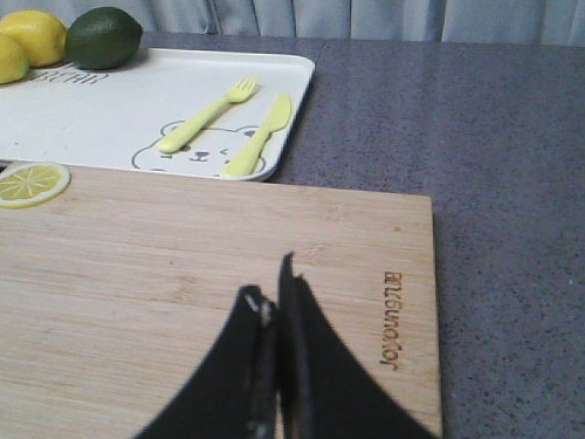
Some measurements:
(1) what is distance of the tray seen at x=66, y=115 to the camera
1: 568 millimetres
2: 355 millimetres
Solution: 1
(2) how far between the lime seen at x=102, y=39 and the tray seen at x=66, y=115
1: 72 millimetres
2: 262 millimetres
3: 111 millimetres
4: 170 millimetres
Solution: 3
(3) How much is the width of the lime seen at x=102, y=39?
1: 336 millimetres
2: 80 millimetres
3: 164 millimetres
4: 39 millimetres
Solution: 2
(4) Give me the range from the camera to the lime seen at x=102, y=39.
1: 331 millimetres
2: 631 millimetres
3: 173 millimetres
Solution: 2
